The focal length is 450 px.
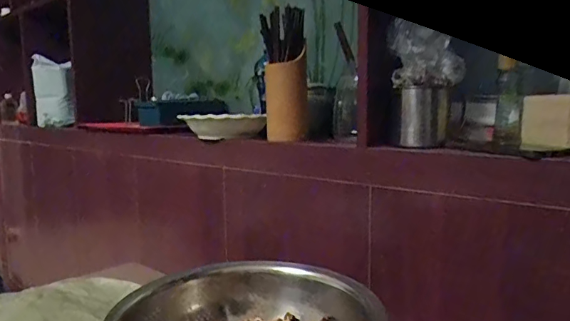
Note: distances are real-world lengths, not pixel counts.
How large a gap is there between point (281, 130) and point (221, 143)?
178 millimetres

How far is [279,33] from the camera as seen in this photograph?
943 millimetres

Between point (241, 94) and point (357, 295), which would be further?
point (241, 94)

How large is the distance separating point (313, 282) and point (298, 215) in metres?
0.35

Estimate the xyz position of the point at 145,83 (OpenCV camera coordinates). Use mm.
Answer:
(-493, -271, 1605)

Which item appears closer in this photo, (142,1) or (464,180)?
(464,180)

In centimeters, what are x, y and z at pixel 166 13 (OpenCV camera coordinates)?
(-44.0, -54.4, 168.4)

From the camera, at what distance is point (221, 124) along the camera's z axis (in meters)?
1.02

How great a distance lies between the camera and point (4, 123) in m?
2.21

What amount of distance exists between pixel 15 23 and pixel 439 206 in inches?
80.11

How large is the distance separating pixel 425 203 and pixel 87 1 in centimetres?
124.7

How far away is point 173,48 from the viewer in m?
1.71

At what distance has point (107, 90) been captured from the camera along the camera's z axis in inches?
61.87

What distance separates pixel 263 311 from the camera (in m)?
0.64

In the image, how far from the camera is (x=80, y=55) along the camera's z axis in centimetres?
157.1

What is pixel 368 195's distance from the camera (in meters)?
0.82

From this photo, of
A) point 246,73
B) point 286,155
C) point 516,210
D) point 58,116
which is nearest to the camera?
point 516,210

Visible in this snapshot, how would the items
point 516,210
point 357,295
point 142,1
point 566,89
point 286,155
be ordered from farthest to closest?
1. point 142,1
2. point 286,155
3. point 566,89
4. point 516,210
5. point 357,295

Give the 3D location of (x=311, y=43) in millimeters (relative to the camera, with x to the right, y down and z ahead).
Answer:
(71, -319, 1241)

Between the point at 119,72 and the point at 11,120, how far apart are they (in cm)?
101.3

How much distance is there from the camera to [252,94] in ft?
4.16

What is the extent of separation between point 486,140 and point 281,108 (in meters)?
0.41
